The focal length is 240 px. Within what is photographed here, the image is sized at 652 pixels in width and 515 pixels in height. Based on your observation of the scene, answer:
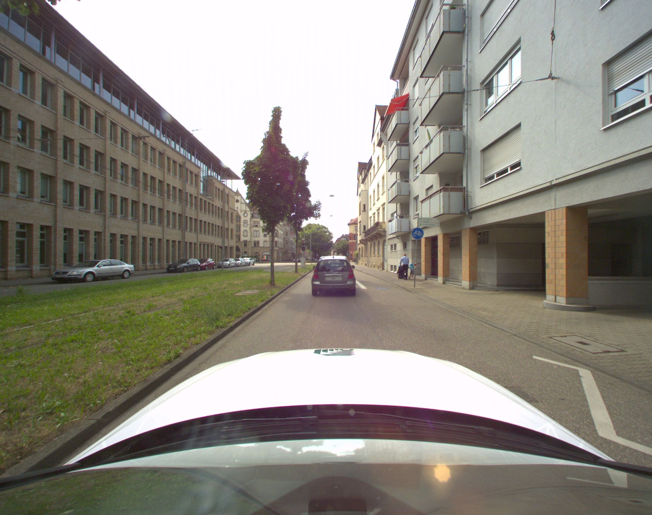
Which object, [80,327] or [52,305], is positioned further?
[52,305]

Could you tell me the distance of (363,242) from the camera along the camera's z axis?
1716 inches

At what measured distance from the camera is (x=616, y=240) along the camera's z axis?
11.2m

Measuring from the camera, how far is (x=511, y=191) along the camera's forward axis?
8521 millimetres

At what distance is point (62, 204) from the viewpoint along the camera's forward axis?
58.6 feet

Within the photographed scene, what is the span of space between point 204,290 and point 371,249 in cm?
2995

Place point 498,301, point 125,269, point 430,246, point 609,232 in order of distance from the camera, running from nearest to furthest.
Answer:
point 498,301 < point 609,232 < point 430,246 < point 125,269

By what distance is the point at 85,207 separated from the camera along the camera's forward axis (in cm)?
2009

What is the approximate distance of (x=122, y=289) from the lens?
36.2 ft

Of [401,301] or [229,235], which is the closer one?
[401,301]

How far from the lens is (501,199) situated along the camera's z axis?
8886 mm

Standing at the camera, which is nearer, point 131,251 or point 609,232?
point 609,232

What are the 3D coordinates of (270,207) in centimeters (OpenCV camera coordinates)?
(-326, -260, 1325)

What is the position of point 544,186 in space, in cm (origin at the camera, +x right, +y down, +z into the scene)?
(626, -199, 714)

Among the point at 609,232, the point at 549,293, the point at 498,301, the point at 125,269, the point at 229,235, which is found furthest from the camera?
the point at 229,235

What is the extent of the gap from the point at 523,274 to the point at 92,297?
17.0 metres

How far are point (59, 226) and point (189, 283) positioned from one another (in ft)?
43.4

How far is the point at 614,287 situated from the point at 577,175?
325 cm

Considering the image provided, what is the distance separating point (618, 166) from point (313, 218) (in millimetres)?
17561

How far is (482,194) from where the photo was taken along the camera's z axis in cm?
1014

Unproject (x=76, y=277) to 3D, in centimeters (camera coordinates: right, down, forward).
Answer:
(-1528, 126, 1468)

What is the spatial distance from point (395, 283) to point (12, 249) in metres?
23.8

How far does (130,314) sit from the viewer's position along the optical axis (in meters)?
6.25
